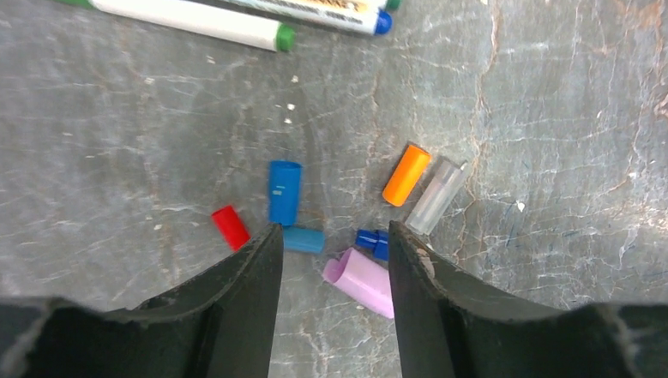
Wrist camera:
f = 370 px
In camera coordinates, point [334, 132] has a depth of 18.9 centimeters.
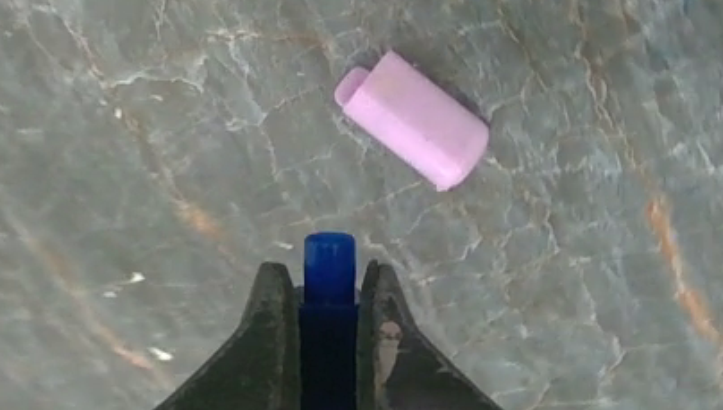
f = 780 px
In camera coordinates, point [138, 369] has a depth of 38.2 centimeters.
